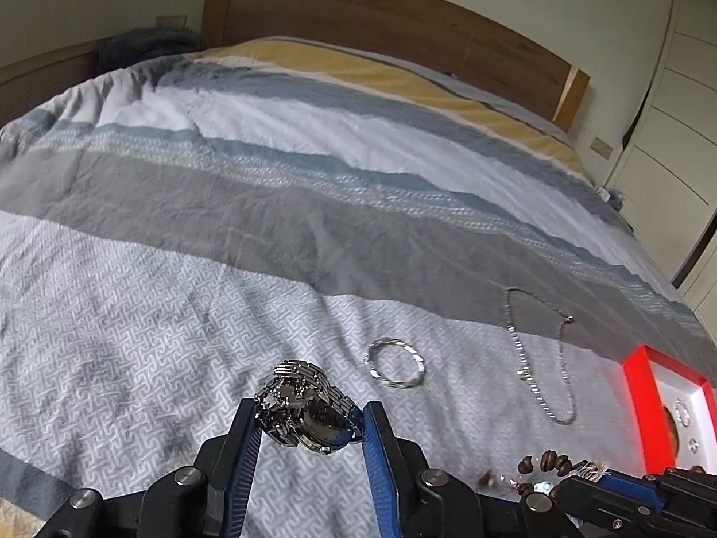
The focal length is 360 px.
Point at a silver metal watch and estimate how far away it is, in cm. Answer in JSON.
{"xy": [298, 408], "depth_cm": 11.7}
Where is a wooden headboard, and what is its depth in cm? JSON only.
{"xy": [435, 35], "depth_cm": 110.3}
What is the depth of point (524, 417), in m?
0.208
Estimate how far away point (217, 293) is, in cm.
23.4
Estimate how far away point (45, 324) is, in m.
0.178
